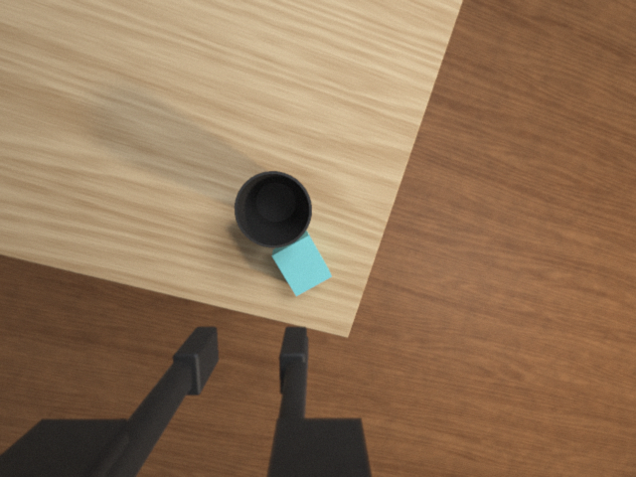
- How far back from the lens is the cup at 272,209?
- Approx. 0.47 metres
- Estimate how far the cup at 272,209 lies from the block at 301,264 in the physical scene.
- Approx. 0.09 metres
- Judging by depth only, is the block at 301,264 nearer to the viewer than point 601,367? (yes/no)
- Yes
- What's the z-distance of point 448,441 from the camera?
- Approx. 1.57 metres
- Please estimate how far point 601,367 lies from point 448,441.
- Approx. 0.80 metres
